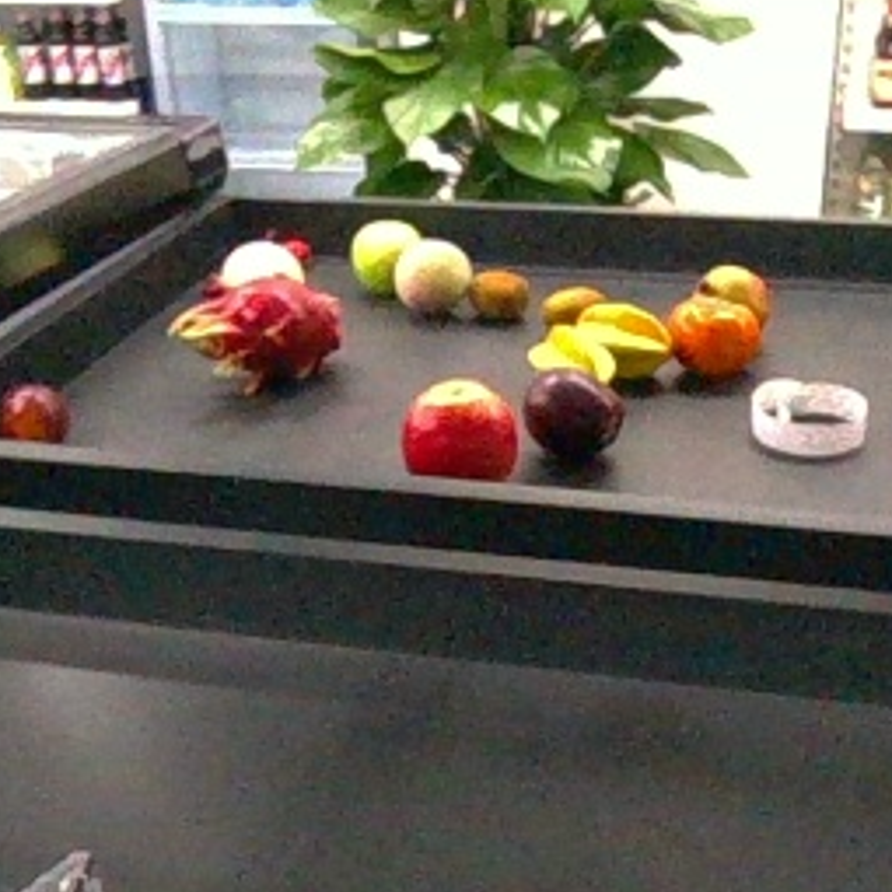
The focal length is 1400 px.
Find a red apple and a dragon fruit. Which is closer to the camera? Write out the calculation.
Red apple: at (456, 435), depth ≈ 108.7 cm
Dragon fruit: at (264, 334), depth ≈ 126.2 cm
Comparison: 108.7 < 126.2
Answer: red apple
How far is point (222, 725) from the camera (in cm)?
84.2
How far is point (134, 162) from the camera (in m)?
1.523
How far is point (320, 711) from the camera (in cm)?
85.6
